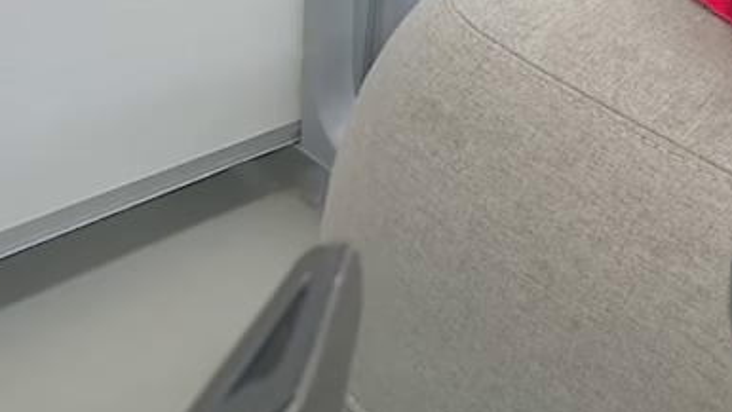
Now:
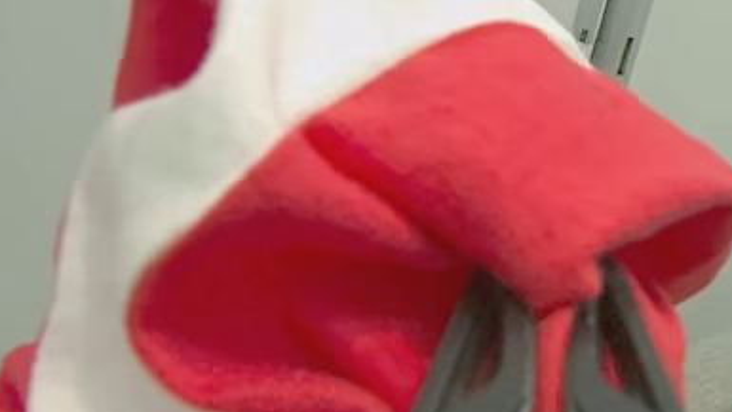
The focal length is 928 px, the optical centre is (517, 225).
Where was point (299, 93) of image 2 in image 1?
out of view
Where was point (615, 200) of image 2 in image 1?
moved
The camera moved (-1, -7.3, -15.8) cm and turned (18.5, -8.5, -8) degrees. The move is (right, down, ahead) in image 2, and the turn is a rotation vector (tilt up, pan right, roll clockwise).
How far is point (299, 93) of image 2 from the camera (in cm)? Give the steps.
In image 1: out of view, so can't triangulate
Estimated depth ≈ 10.0 cm
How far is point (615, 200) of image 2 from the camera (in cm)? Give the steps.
In image 1: it moved, so can't triangulate
Estimated depth ≈ 9.5 cm
